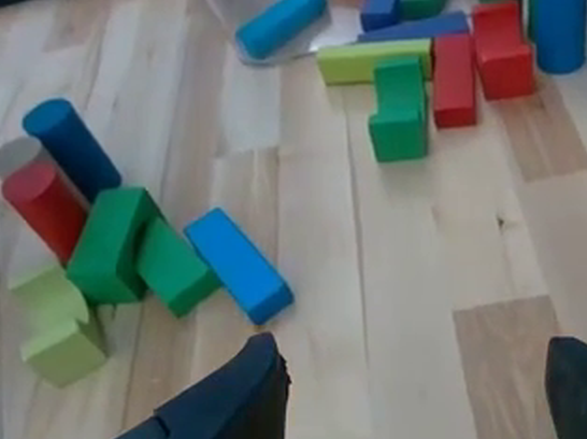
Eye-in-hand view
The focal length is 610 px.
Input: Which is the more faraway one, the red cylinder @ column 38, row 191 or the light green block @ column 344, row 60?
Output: The light green block.
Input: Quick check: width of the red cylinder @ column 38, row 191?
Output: 0.029 metres.
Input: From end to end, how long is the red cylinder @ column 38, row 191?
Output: 0.046 metres.
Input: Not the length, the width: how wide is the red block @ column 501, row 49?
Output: 0.031 metres.
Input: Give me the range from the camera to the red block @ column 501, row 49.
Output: 0.361 metres.
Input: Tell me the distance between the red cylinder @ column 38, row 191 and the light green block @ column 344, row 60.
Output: 0.204 metres.
